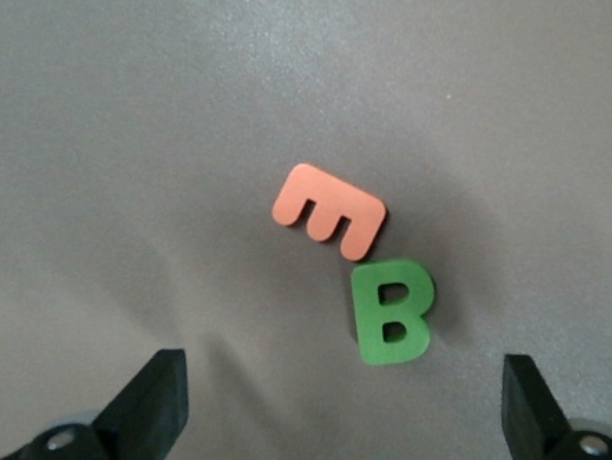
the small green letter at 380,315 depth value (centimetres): 16.5
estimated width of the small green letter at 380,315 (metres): 0.023
